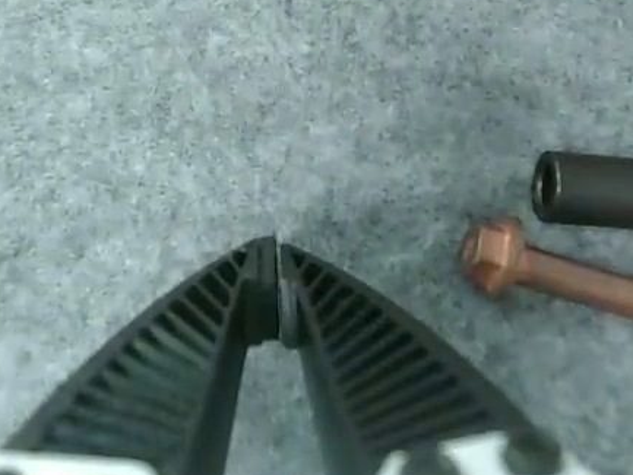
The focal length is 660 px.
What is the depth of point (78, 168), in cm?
16.9
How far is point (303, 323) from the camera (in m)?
0.117
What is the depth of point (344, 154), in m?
0.174
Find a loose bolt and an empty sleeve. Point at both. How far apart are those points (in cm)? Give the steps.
Loose bolt: at (613, 298), depth: about 15.5 cm
Empty sleeve: at (613, 192), depth: about 15.8 cm
Gap across the image: about 2.5 cm
Depth gap = 15.8 - 15.5 = 0.3 cm
Straight-line distance = sqrt(gap across the image^2 + depth gap^2) = sqrt(2.5^2 + 0.3^2) = 2.5 cm
